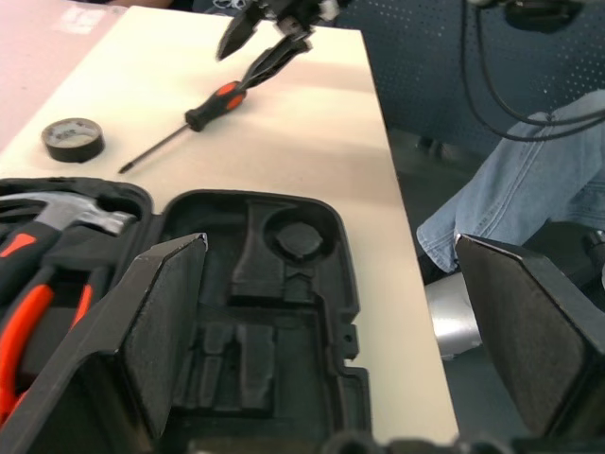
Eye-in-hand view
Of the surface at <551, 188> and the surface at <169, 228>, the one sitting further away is the surface at <551, 188>.
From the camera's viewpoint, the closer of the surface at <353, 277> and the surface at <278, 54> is the surface at <353, 277>.
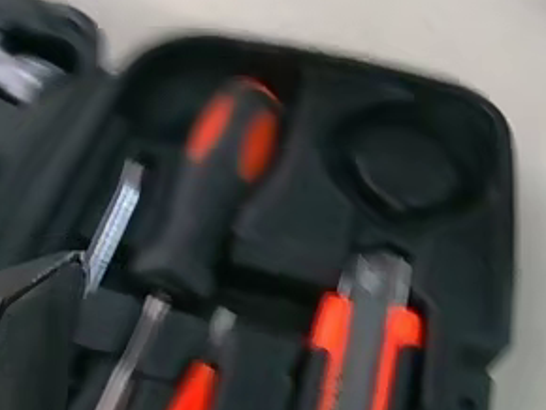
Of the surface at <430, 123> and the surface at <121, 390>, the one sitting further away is the surface at <430, 123>.
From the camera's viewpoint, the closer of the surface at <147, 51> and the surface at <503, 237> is the surface at <503, 237>.
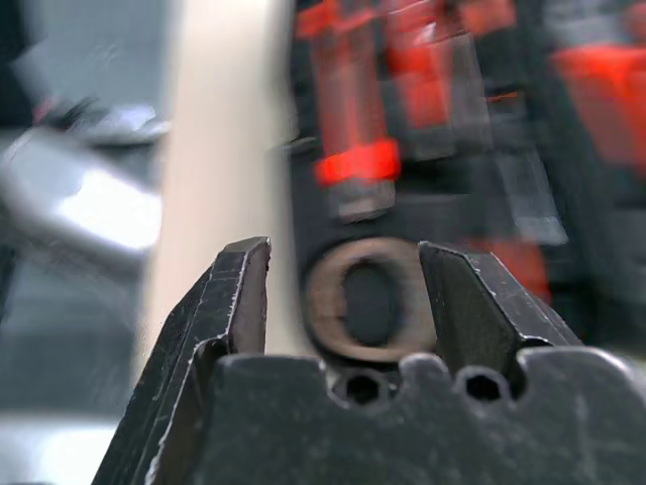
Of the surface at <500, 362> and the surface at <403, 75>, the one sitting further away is the surface at <403, 75>.
